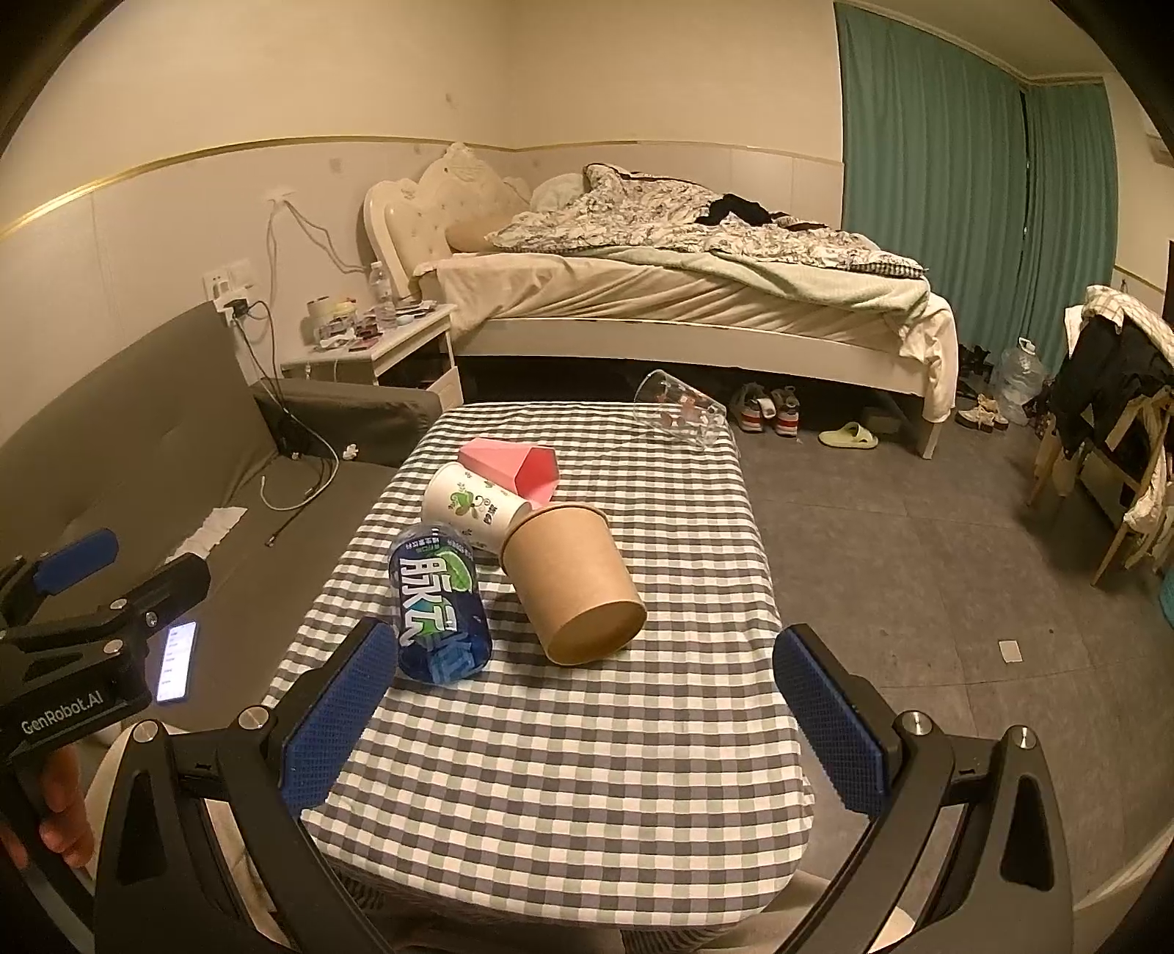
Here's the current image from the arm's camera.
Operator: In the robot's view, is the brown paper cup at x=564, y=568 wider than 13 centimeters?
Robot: no
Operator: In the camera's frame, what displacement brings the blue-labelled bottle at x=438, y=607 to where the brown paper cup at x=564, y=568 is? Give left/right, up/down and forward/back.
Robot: 8.1 centimeters to the right, 2.5 centimeters up, 1.5 centimeters forward
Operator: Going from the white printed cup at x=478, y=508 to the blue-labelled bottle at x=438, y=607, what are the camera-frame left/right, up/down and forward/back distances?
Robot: 0.5 centimeters to the left, 6.1 centimeters down, 9.6 centimeters back
